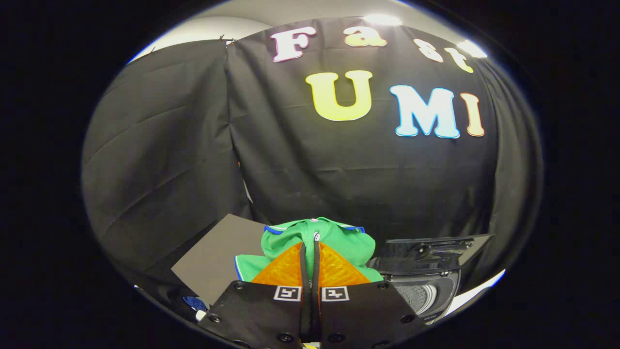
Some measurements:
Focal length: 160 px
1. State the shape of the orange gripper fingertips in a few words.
Roughly triangular
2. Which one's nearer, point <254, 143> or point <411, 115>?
point <411, 115>
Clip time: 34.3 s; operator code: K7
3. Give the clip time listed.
34.3 s
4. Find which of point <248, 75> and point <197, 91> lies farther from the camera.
point <248, 75>
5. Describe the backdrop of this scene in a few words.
Black cloth with colourful letters
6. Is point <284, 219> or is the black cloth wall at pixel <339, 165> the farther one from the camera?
point <284, 219>
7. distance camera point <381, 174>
30.2 inches
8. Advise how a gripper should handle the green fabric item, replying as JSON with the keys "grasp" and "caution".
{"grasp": "pinch a fold of the fabric gently between the fingers", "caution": "avoid catching the zip or snagging the cloth"}
